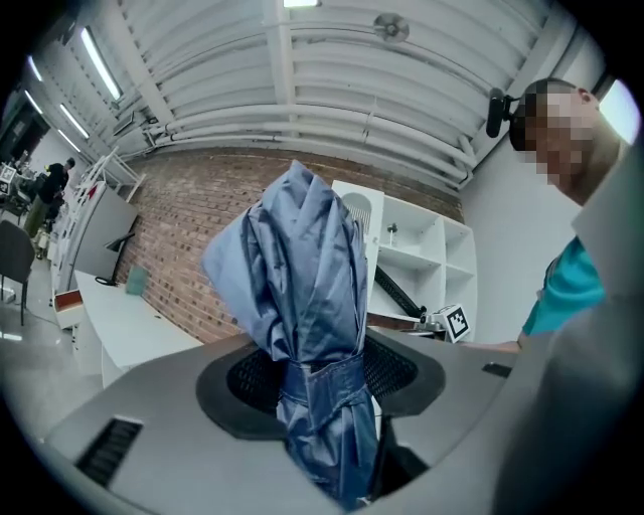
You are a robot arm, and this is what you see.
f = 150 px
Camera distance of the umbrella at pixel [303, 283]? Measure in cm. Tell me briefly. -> Along the camera's viewing axis, the umbrella at pixel [303, 283] is 8.1 centimetres out.
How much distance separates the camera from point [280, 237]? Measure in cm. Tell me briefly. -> From the viewpoint of this photo, point [280, 237] is 8.6 centimetres away.
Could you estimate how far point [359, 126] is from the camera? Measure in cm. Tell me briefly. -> Relative to the camera, point [359, 126] sits at a depth of 99.9 centimetres.
